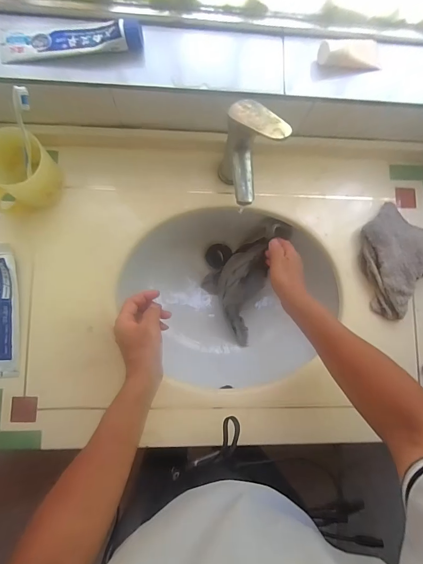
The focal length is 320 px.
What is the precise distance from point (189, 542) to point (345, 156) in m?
0.63

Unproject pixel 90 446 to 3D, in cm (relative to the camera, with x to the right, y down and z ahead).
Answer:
(-14.6, 19.8, 37.8)

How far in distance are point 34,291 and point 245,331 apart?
41.2 centimetres

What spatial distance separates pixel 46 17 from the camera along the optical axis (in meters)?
0.46

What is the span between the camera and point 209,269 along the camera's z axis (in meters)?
0.74

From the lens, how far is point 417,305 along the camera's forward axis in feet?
1.88

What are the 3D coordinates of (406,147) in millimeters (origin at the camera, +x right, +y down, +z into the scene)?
(360, -248, 587)

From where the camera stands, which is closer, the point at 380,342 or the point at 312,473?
the point at 312,473

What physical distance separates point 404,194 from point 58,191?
0.63 metres

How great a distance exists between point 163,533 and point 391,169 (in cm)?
67.8

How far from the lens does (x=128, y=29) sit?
429 millimetres

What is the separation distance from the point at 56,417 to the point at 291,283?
43.8 cm

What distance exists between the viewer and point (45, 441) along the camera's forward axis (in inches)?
19.81

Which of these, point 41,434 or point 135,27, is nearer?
point 135,27

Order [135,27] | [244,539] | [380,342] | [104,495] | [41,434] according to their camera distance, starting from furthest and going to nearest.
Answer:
1. [380,342]
2. [41,434]
3. [135,27]
4. [104,495]
5. [244,539]

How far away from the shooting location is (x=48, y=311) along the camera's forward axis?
0.54 meters

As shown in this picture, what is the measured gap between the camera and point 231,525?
0.32 m

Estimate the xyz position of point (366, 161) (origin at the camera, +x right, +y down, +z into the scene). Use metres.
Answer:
(0.291, -0.227, 0.597)

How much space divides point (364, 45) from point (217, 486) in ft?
2.18

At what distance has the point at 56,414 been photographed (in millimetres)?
514

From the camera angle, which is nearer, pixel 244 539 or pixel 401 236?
pixel 244 539

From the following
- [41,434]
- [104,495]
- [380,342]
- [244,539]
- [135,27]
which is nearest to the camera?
[244,539]

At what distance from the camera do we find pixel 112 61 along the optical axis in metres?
0.46
